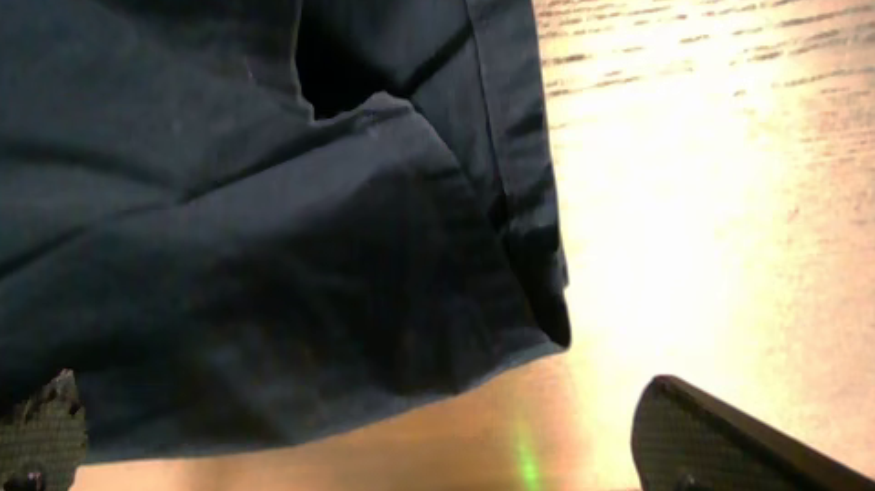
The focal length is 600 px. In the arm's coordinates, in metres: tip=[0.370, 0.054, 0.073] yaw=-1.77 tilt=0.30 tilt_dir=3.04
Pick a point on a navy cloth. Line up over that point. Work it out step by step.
Navy cloth: at (167, 172)
Spot straight below the gripper: (350, 119)
Offset right in the image ≈ -0.052 m
Offset up in the image ≈ -0.018 m
Image right, in the arm's axes = (cos(yaw), sin(yaw)) = (cos(-1.77), sin(-1.77)) = (-0.198, -0.980)
Image up, in the arm's axes = (-sin(yaw), cos(yaw)) = (0.980, -0.198)
Move = offset right × image right + offset up × image up = -0.052 × (-0.198, -0.980) + (-0.018) × (0.980, -0.198) = (-0.007, 0.055) m
Target = tip + move = (0.370, 0.054) + (-0.007, 0.055) = (0.363, 0.109) m
Length of the move = √((-0.007)² + 0.055²) = 0.055 m
Already lined up (within 0.02 m)? 0.055 ≥ 0.02, so no
